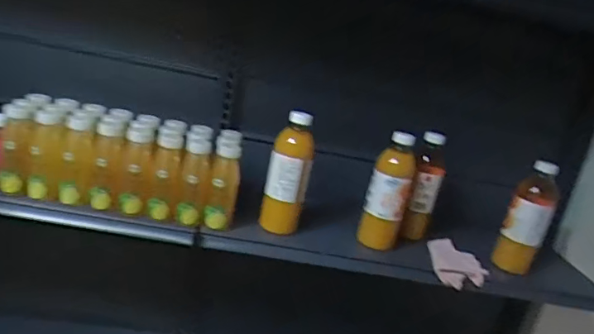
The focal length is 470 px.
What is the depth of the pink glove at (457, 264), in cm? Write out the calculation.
Endpoints: (426, 243), (484, 281)
Real span ≈ 14.4 cm
Apparent span = √((484 − 426)² + (281 − 243)²) = 69 px
Depth = focal length × real span / apparent span = 470 × 14.4 / 69 = 98.1 cm
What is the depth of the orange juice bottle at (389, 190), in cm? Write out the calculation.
Endpoints: (405, 132), (370, 248)
Real span ≈ 25.3 cm
Apparent span = √((405 − 370)² + (248 − 132)²) = 121 px
Depth = focal length × real span / apparent span = 470 × 25.3 / 121 = 98.3 cm
